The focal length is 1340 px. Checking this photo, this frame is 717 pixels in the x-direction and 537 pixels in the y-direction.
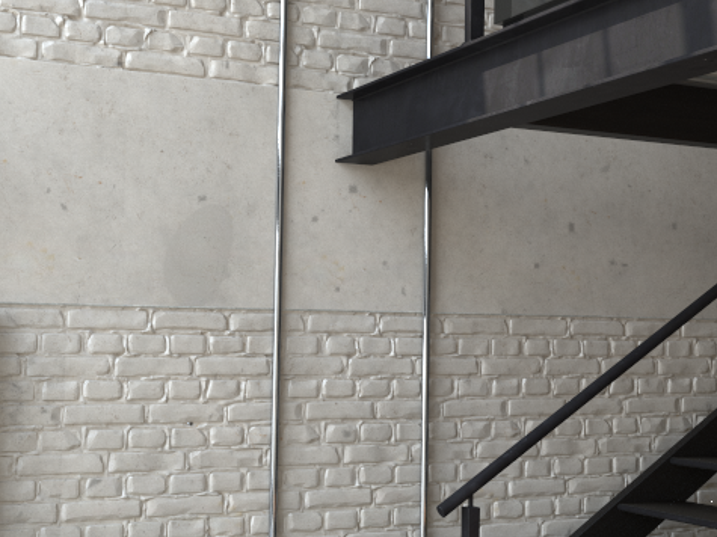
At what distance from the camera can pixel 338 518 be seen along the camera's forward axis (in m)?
4.75

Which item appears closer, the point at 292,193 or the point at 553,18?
the point at 553,18

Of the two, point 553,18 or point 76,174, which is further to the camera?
point 76,174

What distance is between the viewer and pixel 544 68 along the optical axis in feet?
11.9

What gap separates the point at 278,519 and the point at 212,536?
234mm

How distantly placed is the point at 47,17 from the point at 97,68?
22 cm

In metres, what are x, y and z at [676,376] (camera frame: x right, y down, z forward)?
(1.30, 0.44, 5.38)

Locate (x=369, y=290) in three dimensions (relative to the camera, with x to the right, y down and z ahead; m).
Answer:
(0.04, 0.08, 4.84)

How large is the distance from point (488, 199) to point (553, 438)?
3.14 ft

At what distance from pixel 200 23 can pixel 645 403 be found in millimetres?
2283

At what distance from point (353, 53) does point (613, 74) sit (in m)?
1.71

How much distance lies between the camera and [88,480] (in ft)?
14.5

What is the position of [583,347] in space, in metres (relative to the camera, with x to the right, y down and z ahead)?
(0.88, 0.31, 5.19)

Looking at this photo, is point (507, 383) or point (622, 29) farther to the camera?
point (507, 383)

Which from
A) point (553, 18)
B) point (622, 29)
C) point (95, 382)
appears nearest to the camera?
point (622, 29)

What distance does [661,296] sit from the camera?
535 cm

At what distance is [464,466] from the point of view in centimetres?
496

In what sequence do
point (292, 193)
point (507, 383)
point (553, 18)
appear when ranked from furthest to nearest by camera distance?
point (507, 383)
point (292, 193)
point (553, 18)

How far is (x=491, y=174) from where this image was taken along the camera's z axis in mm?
5060

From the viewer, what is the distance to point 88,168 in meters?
4.46

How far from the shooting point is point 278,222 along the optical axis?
4.68 m

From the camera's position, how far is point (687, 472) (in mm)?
5099

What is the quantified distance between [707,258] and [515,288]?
94 centimetres
